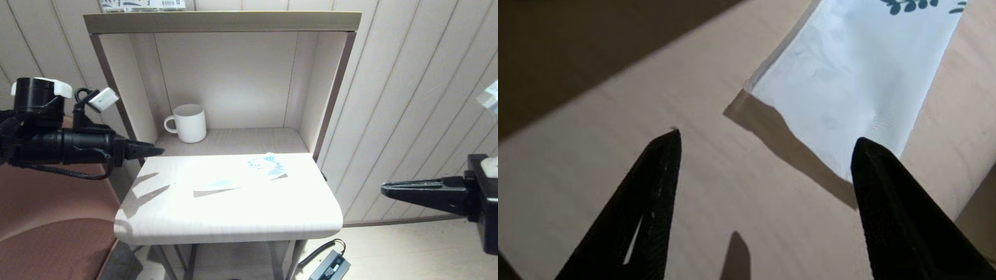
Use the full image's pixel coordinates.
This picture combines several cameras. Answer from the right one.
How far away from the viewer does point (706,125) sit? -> 228 millimeters
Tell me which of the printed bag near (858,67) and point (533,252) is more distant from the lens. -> the printed bag near (858,67)
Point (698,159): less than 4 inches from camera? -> no
